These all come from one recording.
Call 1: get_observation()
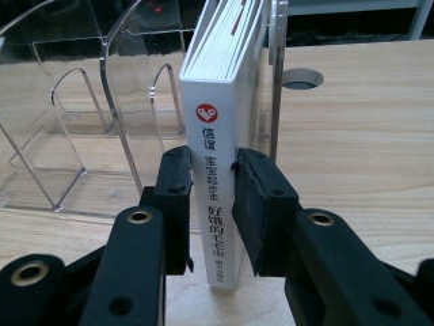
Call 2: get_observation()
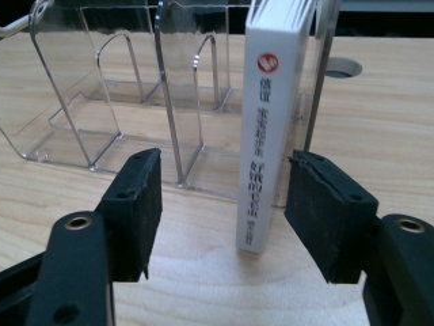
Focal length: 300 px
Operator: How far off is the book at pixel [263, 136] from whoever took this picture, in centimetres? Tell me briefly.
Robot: Maybe 11.3 centimetres.
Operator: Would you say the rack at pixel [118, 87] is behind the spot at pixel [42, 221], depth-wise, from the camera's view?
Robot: Yes
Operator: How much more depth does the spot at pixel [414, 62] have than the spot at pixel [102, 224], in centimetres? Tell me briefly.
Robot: I'd say 26.0 centimetres.
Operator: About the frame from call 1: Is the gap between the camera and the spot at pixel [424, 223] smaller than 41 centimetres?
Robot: Yes
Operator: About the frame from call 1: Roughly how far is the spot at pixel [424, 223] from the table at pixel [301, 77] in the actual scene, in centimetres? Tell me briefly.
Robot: Estimated: 19.8 centimetres.
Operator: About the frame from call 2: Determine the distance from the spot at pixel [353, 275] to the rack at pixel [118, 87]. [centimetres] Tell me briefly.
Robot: The distance is about 31.8 centimetres.
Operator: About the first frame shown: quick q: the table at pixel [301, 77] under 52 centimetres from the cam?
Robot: Yes
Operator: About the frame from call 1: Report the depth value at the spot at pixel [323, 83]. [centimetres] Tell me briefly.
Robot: Depth: 32.5 centimetres.
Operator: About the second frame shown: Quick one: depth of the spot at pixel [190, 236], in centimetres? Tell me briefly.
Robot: 19.1 centimetres, roughly.
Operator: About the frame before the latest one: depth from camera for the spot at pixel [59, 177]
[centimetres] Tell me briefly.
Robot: 21.8 centimetres.
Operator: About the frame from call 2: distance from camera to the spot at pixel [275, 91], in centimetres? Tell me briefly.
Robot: Depth: 10.8 centimetres.
